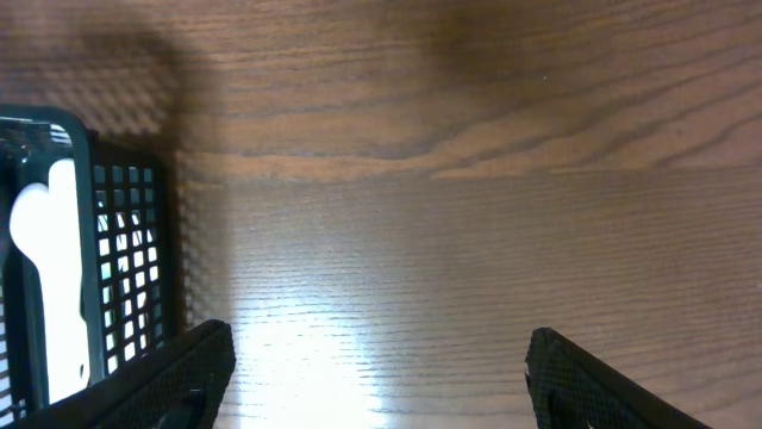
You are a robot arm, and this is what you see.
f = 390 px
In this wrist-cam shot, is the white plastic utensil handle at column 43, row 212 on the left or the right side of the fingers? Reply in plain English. From the hand's current position, the white plastic utensil handle at column 43, row 212 is to the left.
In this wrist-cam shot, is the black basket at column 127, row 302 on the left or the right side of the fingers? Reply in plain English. From the hand's current position, the black basket at column 127, row 302 is to the left.
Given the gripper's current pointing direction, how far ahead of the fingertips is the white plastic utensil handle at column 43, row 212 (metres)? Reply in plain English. In the gripper's forward direction, the gap from the tips to the white plastic utensil handle at column 43, row 212 measures 0.154 metres.
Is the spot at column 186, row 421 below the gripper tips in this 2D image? Yes.
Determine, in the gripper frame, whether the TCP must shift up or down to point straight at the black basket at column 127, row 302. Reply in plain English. For pointing at the black basket at column 127, row 302, the required vertical shift in the gripper's frame is down.
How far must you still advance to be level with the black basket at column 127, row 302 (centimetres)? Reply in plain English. Along the tool axis, the black basket at column 127, row 302 sits beyond the tool tip by 9.9 centimetres.
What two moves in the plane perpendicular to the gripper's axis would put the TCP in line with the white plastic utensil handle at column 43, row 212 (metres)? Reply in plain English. In the gripper's frame, pointing the fingers straight at the white plastic utensil handle at column 43, row 212 calls for a shift of 0.220 metres to the left and 0.033 metres down.
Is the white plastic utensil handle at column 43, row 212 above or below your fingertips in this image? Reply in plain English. In the image, the white plastic utensil handle at column 43, row 212 is above the fingertips.
